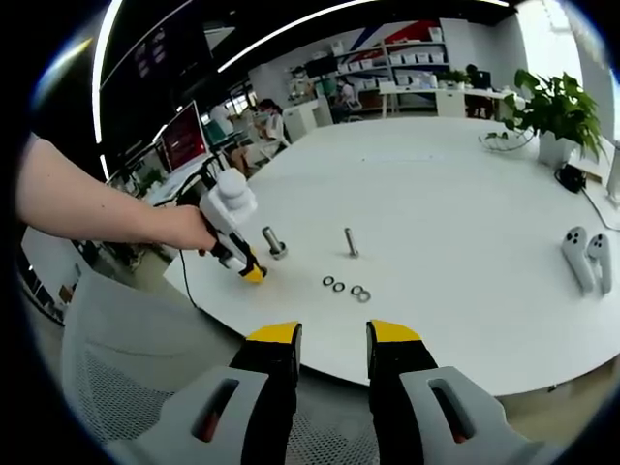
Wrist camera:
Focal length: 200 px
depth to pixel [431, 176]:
0.46 meters.
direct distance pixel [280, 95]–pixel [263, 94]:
0.52 meters.
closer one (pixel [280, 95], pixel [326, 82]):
Pixel [326, 82].
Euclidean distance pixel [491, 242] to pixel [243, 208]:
0.41 meters.
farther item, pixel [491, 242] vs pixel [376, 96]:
Pixel [376, 96].
